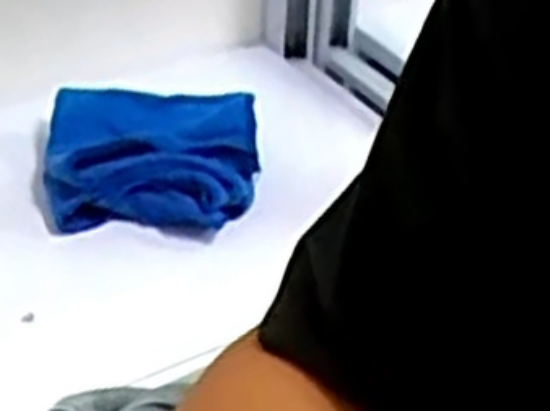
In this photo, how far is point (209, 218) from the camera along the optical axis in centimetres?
95.4

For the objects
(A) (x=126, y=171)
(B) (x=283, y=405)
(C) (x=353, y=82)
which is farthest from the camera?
(C) (x=353, y=82)

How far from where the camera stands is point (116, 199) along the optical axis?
3.122ft

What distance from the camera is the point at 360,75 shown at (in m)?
1.315

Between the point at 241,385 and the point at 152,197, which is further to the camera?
the point at 152,197

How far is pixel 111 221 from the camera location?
96.3 centimetres

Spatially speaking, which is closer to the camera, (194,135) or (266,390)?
(266,390)

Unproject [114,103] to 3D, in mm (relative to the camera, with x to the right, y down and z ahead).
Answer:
(-138, -88, 1022)

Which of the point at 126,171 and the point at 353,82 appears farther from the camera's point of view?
the point at 353,82

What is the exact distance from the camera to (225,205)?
95.3 centimetres

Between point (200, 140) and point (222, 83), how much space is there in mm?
220

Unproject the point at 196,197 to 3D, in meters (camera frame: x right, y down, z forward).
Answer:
(-0.063, -0.007, 0.951)

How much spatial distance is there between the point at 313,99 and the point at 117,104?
26.5 centimetres

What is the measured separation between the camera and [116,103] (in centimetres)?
102.1

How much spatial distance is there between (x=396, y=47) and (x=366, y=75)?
4.5 cm

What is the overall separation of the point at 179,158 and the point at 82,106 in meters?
0.125

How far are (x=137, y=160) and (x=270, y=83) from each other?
29.9 cm

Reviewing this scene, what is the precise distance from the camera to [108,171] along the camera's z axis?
945mm

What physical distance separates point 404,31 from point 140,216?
0.472m

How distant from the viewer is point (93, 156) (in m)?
0.952

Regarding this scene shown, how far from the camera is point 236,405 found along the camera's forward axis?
376 mm

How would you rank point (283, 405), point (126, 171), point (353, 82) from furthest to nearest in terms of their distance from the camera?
point (353, 82) > point (126, 171) > point (283, 405)

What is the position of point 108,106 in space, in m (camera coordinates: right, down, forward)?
(-0.143, -0.085, 1.021)
